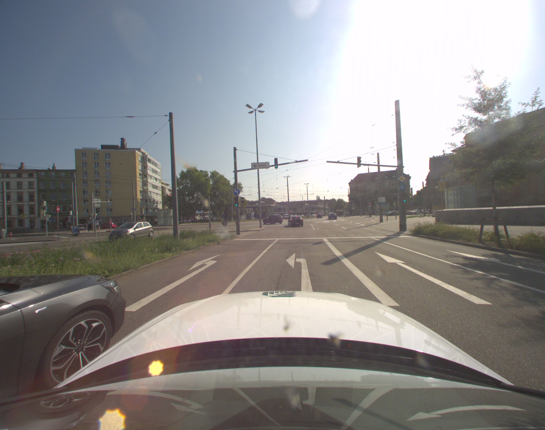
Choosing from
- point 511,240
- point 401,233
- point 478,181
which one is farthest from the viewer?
point 401,233

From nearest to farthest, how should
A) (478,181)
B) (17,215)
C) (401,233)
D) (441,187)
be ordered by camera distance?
(478,181) → (401,233) → (441,187) → (17,215)

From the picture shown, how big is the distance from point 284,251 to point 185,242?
4.43 metres

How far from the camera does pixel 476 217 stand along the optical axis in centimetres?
1820

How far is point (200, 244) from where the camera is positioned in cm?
989

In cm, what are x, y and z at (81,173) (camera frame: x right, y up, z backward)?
(-5606, 1133, -5871)

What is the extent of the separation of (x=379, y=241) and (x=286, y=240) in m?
5.28

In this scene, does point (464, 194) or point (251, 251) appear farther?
point (464, 194)

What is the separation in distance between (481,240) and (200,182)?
6796 cm

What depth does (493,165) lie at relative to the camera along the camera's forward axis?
8.83m

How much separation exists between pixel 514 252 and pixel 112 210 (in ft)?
253

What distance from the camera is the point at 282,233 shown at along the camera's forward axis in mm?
17262

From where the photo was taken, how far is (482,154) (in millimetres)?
9129

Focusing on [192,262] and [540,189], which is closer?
[192,262]

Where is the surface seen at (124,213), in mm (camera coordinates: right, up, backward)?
(-44896, 108, -60326)

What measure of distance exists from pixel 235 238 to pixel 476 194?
29.0 m

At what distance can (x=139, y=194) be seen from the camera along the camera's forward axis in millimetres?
63225

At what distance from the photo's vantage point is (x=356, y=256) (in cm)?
742

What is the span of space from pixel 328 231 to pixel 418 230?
21.9 feet

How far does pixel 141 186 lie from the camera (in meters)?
64.9

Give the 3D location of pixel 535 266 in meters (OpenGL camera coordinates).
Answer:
(7.08, -1.42, -5.57)

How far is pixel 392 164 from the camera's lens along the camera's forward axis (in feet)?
56.6

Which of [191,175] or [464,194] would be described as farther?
[191,175]
